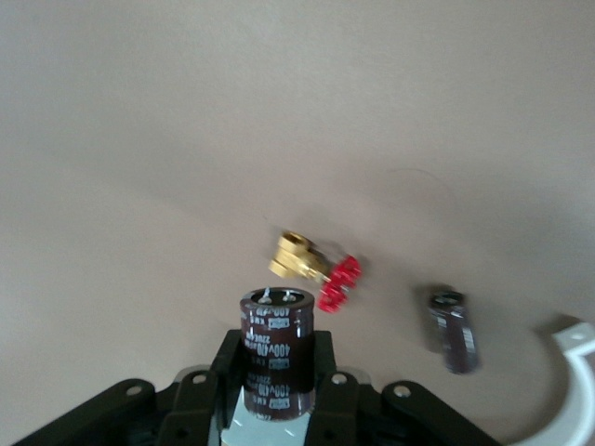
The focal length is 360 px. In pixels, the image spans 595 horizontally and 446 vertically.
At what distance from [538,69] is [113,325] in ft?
1.52

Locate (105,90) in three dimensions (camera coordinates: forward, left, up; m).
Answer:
(0.332, 0.181, 0.127)

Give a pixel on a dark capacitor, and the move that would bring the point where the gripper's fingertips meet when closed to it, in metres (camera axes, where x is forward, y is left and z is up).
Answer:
[277, 352], offset (-0.032, -0.002, 0.016)

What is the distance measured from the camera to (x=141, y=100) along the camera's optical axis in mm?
326

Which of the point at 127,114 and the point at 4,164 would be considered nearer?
the point at 127,114

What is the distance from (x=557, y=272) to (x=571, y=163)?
0.08 metres

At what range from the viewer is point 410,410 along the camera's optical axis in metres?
0.10

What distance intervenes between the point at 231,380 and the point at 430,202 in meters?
0.22

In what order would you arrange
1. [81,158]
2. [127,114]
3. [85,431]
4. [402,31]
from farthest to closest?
1. [81,158]
2. [127,114]
3. [402,31]
4. [85,431]

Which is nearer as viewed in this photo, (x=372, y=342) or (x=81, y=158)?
(x=372, y=342)

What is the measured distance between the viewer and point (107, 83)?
0.33m

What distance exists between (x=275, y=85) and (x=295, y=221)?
116mm

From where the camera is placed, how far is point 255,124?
307 mm

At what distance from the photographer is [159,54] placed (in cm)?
31.1

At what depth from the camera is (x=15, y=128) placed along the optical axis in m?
0.37

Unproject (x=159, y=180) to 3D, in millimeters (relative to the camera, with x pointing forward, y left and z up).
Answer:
(343, 135, 44)

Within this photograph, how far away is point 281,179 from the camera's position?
0.31 m

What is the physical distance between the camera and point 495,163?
27.1 centimetres
